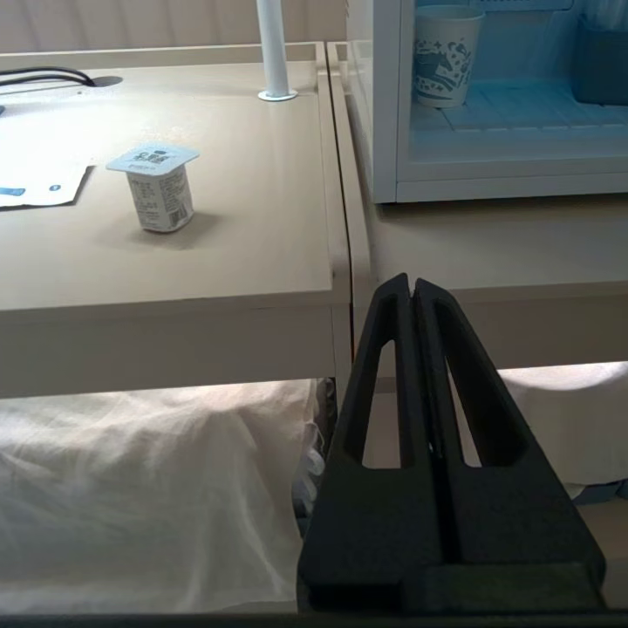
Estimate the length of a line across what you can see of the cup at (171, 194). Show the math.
Physical span ≈ 7.8 cm
Opposite edges: (142, 145), (188, 222)
Apparent span = √((188 - 142)² + (222 - 145)²) = 90 px
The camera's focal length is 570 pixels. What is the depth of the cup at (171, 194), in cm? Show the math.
Depth = focal length · physical span / apparent span = 570 · 7.8 / 90 = 49.4 cm
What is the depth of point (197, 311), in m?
0.453
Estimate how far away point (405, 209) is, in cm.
55.1
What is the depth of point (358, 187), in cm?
53.4
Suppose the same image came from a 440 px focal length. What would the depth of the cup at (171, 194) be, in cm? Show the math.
Depth = focal length · physical span / apparent span = 440 · 7.8 / 90 = 38.1 cm
